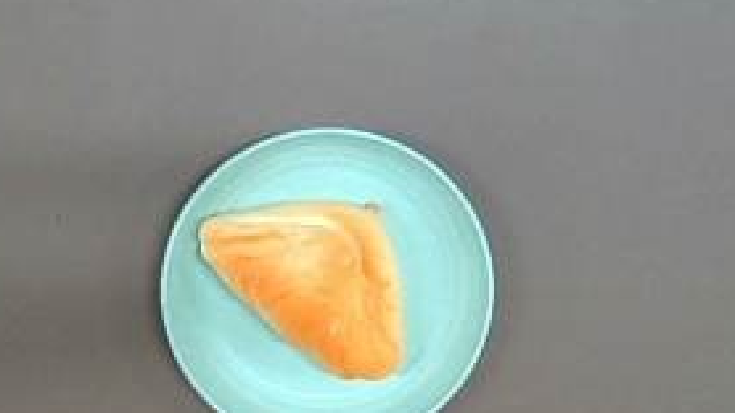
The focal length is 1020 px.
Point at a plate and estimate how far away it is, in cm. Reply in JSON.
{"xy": [239, 364], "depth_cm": 62.6}
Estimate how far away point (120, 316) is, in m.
0.632
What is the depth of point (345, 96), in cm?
61.4
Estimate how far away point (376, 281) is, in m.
0.604
